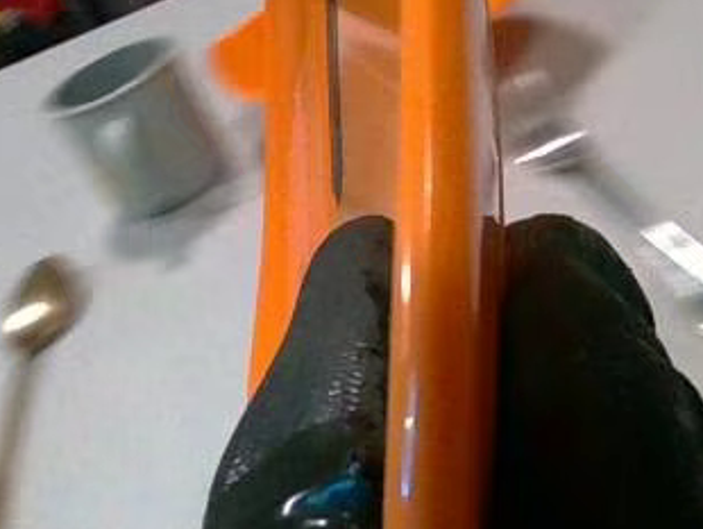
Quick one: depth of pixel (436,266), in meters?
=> 0.063 m
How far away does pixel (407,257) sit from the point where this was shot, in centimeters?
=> 6.4 cm
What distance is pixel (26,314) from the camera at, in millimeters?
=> 474 mm
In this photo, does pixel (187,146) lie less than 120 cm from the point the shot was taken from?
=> yes
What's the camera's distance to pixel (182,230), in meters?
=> 0.511 m
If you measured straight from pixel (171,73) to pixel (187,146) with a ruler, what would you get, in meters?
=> 0.041 m
